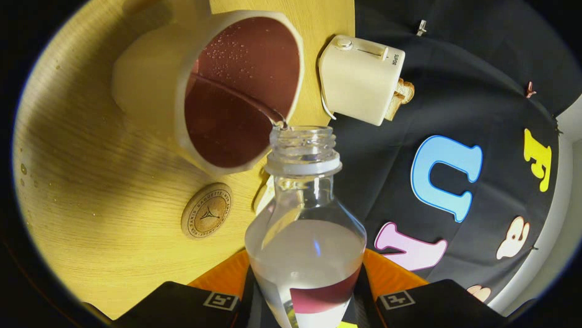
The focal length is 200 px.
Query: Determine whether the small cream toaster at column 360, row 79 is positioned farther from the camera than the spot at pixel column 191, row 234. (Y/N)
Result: Y
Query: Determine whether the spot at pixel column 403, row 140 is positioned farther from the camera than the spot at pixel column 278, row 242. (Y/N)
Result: Y
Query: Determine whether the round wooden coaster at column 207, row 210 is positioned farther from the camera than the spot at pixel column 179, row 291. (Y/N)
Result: Y
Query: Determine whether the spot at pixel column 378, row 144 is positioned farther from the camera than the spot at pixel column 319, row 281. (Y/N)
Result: Y
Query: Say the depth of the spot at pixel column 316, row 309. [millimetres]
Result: 83 mm
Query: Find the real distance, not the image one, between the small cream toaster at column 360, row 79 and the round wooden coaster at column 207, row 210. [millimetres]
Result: 352 mm
